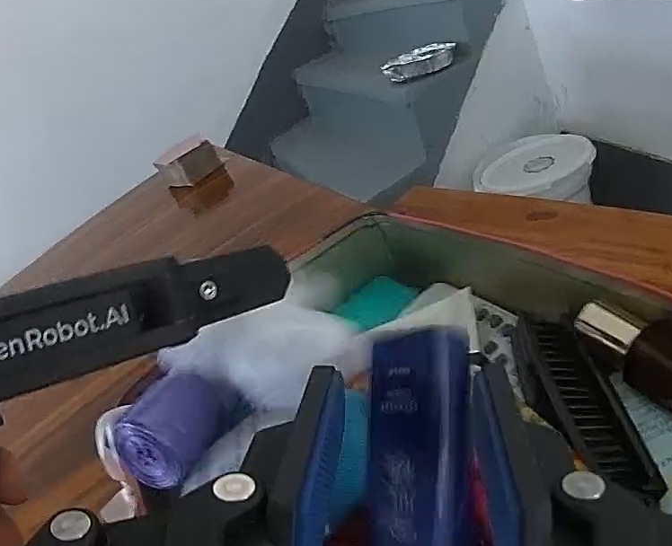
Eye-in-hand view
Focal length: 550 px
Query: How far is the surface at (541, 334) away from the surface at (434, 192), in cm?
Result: Approximately 95.3 centimeters.
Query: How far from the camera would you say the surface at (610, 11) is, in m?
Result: Around 1.014 meters.
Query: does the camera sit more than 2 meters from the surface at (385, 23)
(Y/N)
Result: N.
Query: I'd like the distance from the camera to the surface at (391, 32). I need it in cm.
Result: Its depth is about 160.9 centimeters.
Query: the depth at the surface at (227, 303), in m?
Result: Roughly 0.160 meters from the viewpoint.
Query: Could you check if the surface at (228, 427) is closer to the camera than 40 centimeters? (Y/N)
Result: Y.
